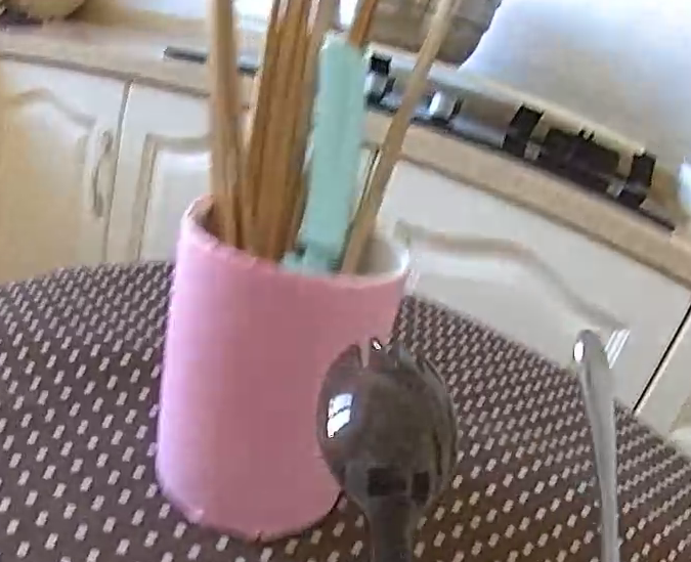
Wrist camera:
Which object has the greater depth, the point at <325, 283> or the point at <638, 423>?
point at <638, 423>
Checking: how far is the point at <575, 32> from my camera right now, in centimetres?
112.5
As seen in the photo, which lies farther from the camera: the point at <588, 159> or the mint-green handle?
point at <588, 159>
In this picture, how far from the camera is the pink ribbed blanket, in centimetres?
not in view
